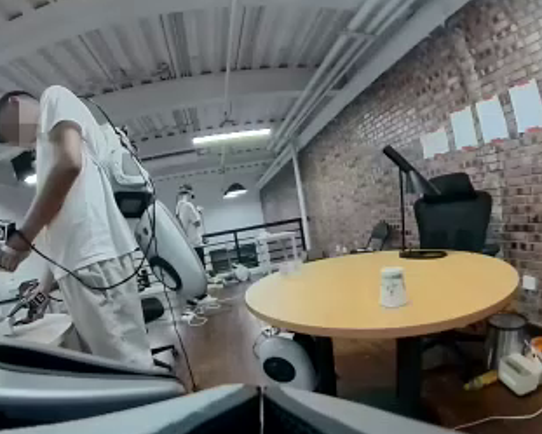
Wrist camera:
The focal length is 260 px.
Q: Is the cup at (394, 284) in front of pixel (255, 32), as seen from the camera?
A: yes
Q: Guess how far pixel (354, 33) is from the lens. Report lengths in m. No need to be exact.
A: about 2.26 meters
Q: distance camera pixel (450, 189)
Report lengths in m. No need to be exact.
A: about 1.55 meters
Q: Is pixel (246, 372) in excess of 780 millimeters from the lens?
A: yes
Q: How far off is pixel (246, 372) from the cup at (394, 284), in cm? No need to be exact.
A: about 162 centimeters
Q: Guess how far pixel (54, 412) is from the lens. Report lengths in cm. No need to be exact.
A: about 6 centimeters
